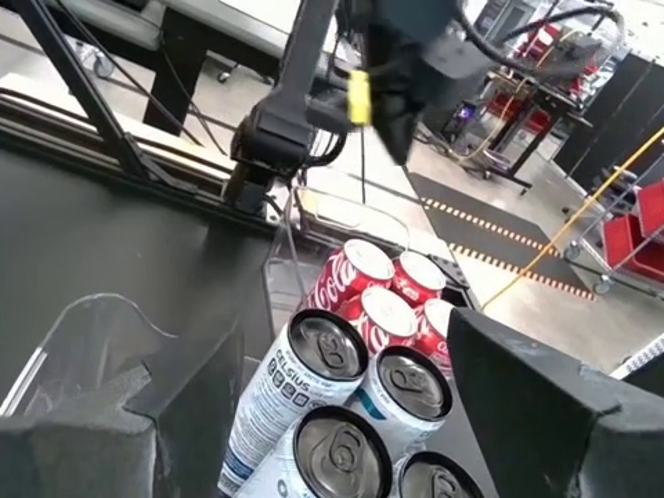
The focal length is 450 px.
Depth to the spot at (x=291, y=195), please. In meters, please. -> ~0.644 m.
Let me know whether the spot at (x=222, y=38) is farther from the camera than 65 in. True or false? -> False.
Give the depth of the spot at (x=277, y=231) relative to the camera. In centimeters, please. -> ~59.3 cm.
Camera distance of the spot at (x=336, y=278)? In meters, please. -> ~0.425 m.
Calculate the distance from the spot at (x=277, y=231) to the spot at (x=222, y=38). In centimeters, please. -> ~44.3 cm.
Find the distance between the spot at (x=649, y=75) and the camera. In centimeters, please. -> ~444.5 cm.
